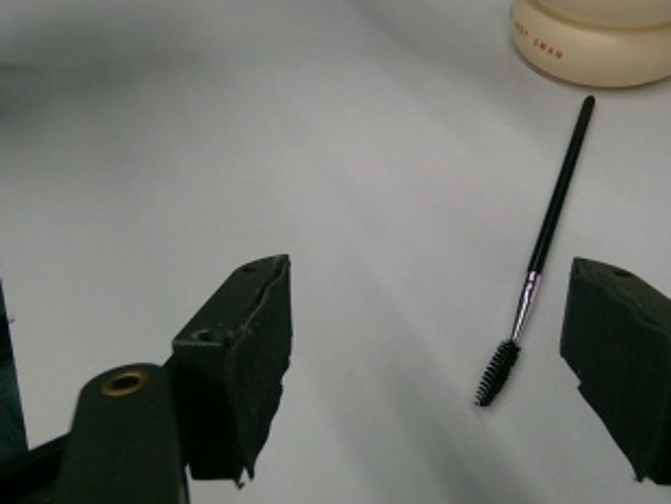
Q1. Which object lies further away from the lens, the spot at pixel (142,233) or the spot at pixel (667,213)?
[a] the spot at pixel (667,213)
[b] the spot at pixel (142,233)
A1. b

Q2. Is the spot at pixel (624,87) at less than 30 cm from the camera?
[a] Yes
[b] No
A2. a

Q3. Tell me how far into the scene the spot at pixel (378,116) sits, measured from the camera.
[a] 24.8 cm
[b] 42.1 cm
A3. a

Q4. Could you figure out which of the spot at pixel (263,200) and the spot at pixel (565,218) is farther away?
[a] the spot at pixel (565,218)
[b] the spot at pixel (263,200)
A4. b

Q5. How far does the spot at pixel (444,83) lie from the point of view of this shot?
[a] 79.1 cm
[b] 44.8 cm
[c] 139.7 cm
[d] 25.3 cm
A5. d

